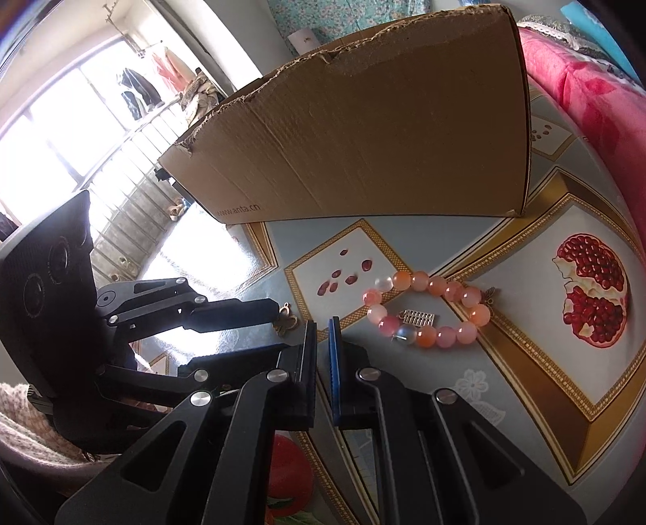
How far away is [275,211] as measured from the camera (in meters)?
0.205

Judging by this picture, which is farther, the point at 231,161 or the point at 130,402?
the point at 231,161

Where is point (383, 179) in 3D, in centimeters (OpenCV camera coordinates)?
(3.5, -4.9, 13.1)

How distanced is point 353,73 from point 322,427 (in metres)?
0.159

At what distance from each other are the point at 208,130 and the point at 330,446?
19.9 centimetres

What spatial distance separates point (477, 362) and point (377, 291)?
0.200 feet

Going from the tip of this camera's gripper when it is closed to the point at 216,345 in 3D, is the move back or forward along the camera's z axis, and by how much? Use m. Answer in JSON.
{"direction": "forward", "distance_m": 0.039}

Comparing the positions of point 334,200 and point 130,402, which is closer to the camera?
point 130,402

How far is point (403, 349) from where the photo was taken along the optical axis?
0.107 m

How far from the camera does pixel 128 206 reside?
5.934ft

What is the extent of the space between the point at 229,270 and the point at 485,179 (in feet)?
0.687

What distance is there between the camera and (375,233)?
0.156 metres

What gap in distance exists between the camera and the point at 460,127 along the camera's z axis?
83mm

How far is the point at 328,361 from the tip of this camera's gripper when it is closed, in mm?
15

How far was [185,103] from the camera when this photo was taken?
1.590 metres

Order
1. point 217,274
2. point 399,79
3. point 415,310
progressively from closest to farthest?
point 399,79 < point 415,310 < point 217,274

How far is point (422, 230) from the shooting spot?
0.139 metres

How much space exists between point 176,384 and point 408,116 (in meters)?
0.152

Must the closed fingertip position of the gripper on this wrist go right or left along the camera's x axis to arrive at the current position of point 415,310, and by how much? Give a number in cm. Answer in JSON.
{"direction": "right", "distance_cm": 4.5}

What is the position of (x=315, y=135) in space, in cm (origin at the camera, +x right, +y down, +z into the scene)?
(-0.3, -7.1, 12.0)

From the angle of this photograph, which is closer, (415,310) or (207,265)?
(415,310)

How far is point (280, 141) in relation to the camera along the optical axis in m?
0.132

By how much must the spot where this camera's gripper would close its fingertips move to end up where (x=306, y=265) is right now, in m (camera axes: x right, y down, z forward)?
(-0.011, -0.038, 0.041)

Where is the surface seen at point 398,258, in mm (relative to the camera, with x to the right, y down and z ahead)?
(44, -5, 137)

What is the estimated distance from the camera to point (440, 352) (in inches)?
3.81

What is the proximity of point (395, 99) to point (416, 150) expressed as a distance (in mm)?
29

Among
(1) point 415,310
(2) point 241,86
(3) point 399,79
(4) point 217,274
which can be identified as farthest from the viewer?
(2) point 241,86
